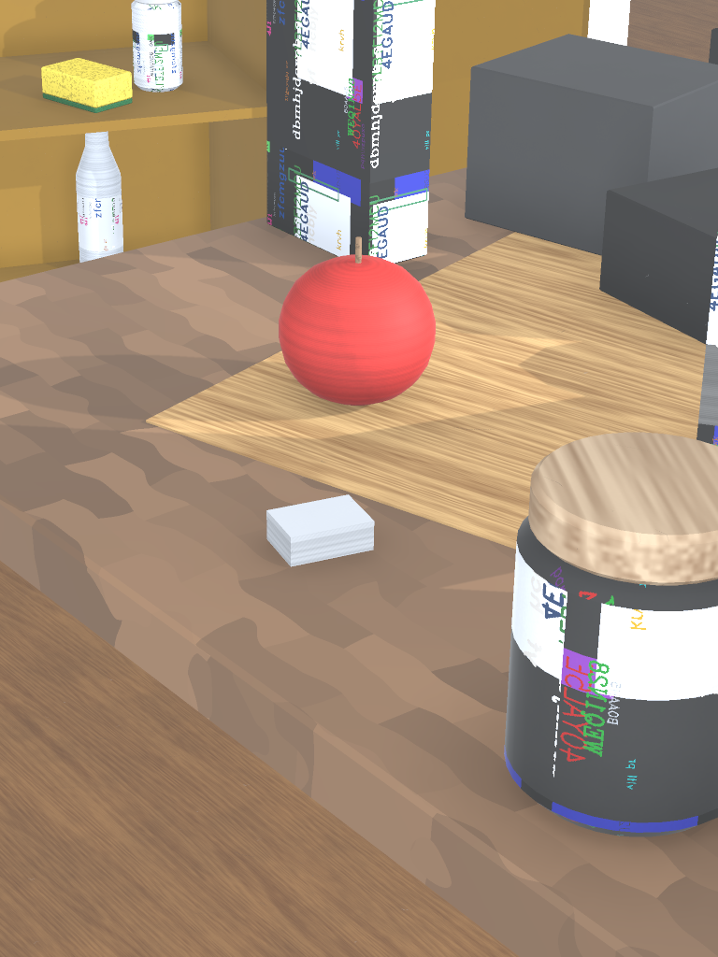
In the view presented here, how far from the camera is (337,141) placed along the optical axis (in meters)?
0.956

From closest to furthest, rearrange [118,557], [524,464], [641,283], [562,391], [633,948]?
[633,948], [118,557], [524,464], [562,391], [641,283]

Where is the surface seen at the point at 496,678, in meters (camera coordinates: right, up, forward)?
(0.044, -0.063, 0.647)

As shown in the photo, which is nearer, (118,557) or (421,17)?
(118,557)

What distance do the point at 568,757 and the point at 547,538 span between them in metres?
0.063

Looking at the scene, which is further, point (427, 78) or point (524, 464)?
point (427, 78)

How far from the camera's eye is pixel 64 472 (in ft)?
2.531

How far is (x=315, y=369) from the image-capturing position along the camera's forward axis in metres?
0.802

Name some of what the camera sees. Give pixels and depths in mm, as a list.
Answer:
- jar (618, 635): 540 mm

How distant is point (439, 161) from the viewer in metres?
2.409

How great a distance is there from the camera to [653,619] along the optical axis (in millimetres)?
535

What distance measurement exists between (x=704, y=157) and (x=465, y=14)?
1.376 metres

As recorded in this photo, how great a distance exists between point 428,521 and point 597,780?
0.196m

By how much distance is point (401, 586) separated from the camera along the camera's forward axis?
69.8 centimetres

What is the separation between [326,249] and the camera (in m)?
0.986

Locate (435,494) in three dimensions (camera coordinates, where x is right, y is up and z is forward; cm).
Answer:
(2.8, -0.6, 75.8)

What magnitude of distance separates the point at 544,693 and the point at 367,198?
1.424ft

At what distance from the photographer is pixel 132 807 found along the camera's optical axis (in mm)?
1726
